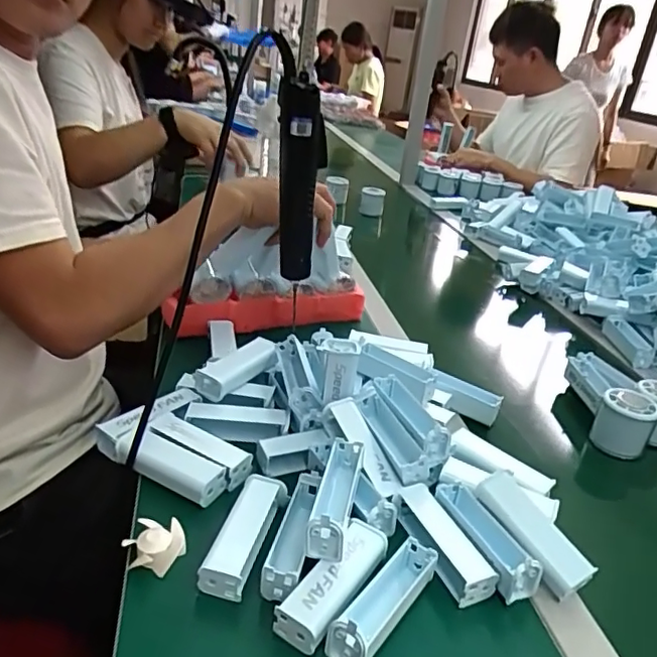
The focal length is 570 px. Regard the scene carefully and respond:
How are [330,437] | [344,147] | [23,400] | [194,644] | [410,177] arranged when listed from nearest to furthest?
[194,644]
[330,437]
[23,400]
[410,177]
[344,147]

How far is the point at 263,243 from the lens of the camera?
731 mm

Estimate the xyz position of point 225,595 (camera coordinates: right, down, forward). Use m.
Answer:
(-0.073, 0.189, 0.405)

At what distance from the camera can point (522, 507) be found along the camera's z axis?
46.6 cm

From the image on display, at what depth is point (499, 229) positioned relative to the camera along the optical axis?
130.0 centimetres

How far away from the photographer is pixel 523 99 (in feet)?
6.31

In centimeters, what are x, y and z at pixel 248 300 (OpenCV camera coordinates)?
(-10.7, -3.7, 76.4)

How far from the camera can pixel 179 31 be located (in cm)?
215.7

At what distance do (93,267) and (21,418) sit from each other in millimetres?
195

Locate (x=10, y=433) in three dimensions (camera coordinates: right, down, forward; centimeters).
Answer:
(-34.1, 11.3, 61.2)

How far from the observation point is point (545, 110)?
1.85 meters

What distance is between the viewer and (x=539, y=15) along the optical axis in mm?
1750

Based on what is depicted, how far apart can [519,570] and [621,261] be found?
0.75 metres

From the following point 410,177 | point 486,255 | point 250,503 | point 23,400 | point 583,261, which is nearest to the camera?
point 250,503

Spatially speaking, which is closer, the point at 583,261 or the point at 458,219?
the point at 583,261

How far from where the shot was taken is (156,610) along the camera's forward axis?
1.321ft

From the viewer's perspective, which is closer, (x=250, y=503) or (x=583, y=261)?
(x=250, y=503)

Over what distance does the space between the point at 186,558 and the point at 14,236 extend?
323 millimetres

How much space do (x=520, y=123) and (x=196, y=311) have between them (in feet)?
5.47

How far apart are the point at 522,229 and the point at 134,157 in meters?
0.83

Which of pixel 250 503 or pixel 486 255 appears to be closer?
pixel 250 503

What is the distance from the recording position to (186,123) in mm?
1007

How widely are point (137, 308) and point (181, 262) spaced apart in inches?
2.52
